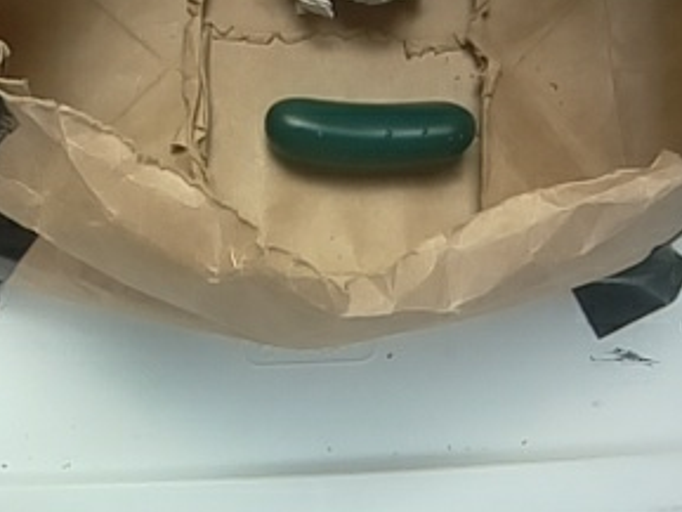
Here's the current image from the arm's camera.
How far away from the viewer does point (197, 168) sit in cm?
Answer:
28.8 cm.
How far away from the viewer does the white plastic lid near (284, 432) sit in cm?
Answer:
29.8 cm.
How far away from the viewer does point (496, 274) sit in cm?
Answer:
20.7 cm.
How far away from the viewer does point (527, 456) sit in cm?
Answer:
31.2 cm.
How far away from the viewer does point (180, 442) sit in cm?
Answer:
29.1 cm.
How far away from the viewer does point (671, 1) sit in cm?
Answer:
32.3 cm.
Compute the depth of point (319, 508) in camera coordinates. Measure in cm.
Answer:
29.5 cm.
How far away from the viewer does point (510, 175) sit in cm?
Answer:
32.3 cm.
